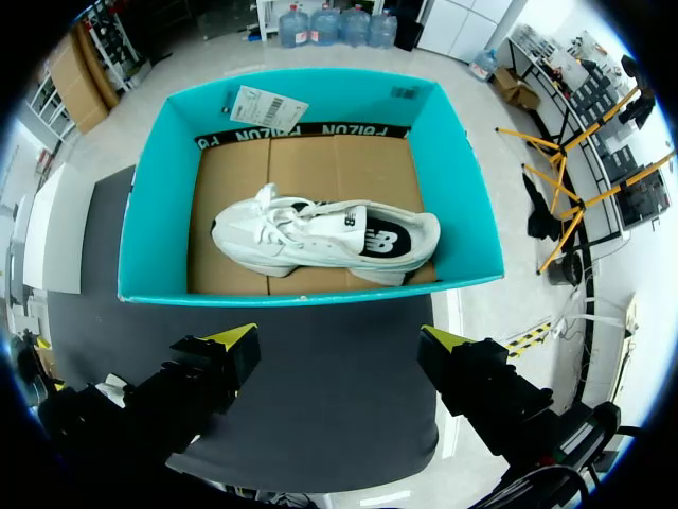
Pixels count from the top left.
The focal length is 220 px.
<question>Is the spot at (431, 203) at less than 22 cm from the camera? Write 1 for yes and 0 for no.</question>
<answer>0</answer>
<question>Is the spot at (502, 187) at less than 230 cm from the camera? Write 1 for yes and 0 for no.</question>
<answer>1</answer>
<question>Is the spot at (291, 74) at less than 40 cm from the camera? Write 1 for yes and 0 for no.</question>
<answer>1</answer>
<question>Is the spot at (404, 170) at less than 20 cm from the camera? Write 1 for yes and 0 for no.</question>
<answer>0</answer>
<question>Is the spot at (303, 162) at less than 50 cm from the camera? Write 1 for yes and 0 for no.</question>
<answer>1</answer>
